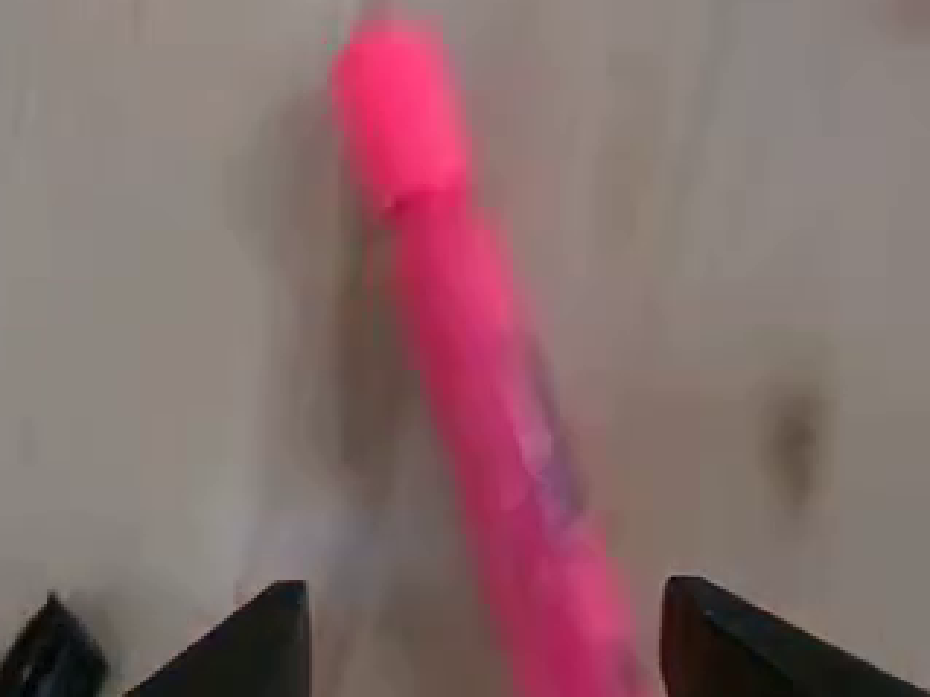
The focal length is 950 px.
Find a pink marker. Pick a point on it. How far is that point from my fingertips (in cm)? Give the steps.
Where the fingertips would meet: pixel (506, 632), depth ≈ 10.9 cm
Pink marker: pixel (552, 587), depth ≈ 13.3 cm
Ahead = object depth − fingertip depth = 13.3 − 10.9 = 2.4 cm
Right of the fingertips ≈ 0.9 cm
Down from the fingertips ≈ -0.2 cm
Straight-line distance = √(ahead² + right² + down²) = √(2.4² + 0.9² + (-0.2)²) = 2.6 cm
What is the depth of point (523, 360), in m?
0.142
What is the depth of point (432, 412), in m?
0.148
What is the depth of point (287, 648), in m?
0.090
